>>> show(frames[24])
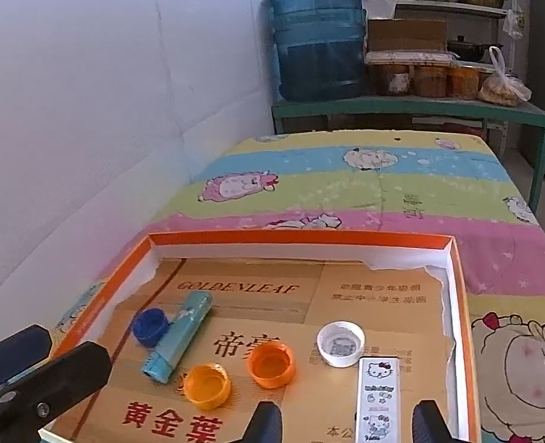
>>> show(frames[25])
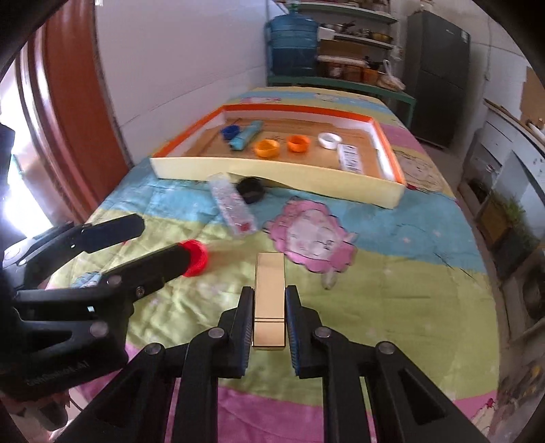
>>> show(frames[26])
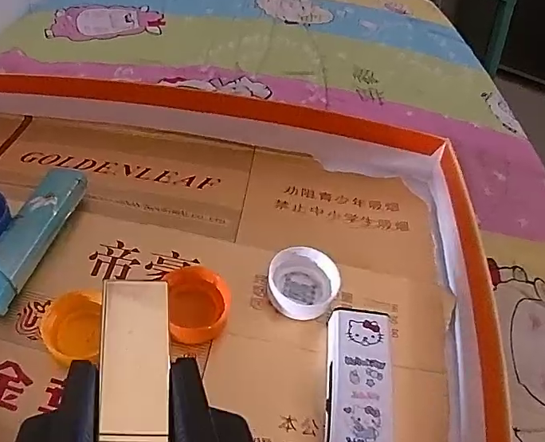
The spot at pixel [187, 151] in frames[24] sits 25.1 inches from the camera.
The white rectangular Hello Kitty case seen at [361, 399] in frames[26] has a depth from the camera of 6.8 inches.
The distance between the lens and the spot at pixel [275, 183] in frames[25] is 8.5 inches.
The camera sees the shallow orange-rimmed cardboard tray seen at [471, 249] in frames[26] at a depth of 8.8 inches.
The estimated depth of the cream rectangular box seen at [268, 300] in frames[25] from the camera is 4.5 inches.
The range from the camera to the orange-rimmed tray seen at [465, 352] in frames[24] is 7.4 inches.
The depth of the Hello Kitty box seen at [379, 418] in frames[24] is 6.8 inches.
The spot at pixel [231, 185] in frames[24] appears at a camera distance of 21.9 inches.
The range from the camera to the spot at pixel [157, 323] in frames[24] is 10.9 inches.
